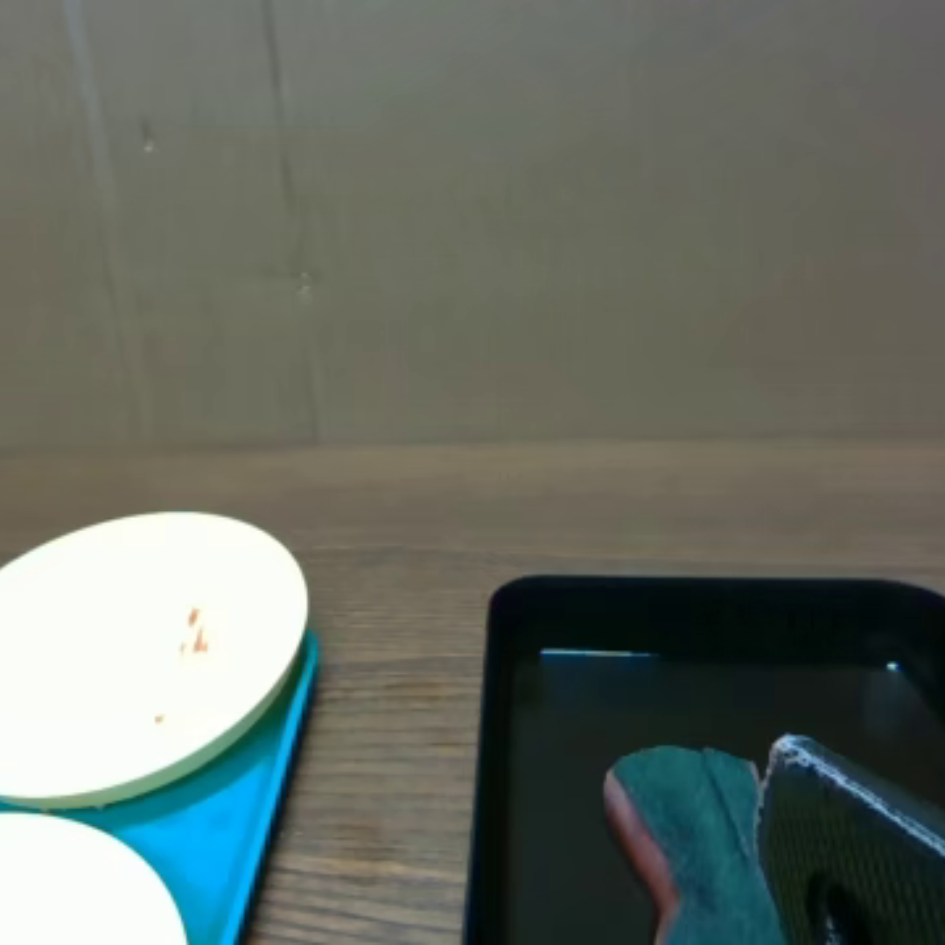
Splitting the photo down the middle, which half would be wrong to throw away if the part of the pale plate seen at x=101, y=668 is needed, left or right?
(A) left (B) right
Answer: (A) left
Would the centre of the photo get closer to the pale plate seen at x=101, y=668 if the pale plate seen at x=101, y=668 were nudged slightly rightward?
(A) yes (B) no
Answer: (A) yes
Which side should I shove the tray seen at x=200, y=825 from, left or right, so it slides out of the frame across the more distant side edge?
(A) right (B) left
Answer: (B) left
